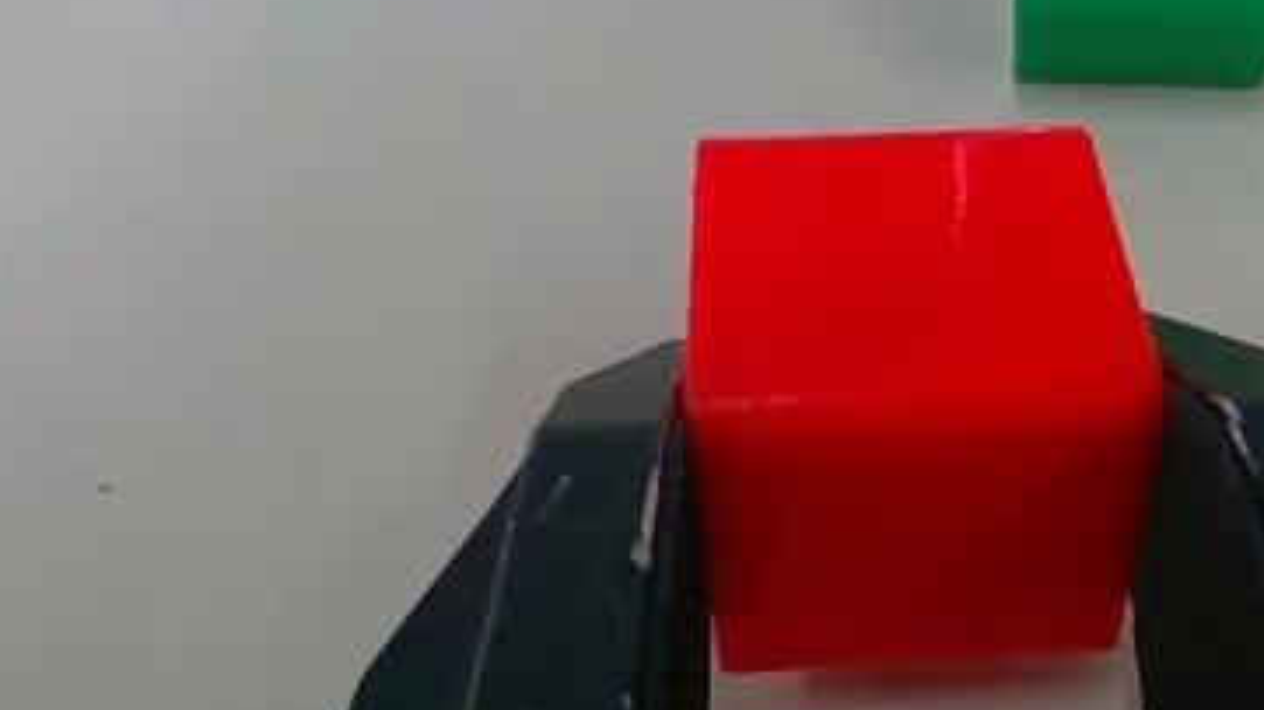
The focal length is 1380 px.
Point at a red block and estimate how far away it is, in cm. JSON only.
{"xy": [919, 389], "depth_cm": 8.0}
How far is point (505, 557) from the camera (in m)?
0.067
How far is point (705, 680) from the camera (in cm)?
8.0
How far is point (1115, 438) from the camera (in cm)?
8.0
